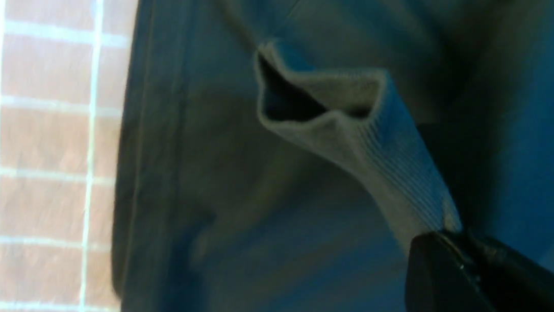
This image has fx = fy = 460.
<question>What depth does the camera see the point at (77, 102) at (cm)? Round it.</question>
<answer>It's about 24 centimeters away.</answer>
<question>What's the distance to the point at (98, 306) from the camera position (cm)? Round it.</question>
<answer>26 centimeters.</answer>
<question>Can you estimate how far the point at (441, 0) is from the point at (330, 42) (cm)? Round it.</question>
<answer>The distance is about 6 centimeters.</answer>
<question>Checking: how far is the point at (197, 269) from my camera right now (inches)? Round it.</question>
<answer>Close to 10 inches.</answer>
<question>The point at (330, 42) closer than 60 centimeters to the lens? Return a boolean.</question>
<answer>True</answer>
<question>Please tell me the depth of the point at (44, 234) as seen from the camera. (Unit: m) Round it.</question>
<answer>Looks like 0.25 meters.</answer>
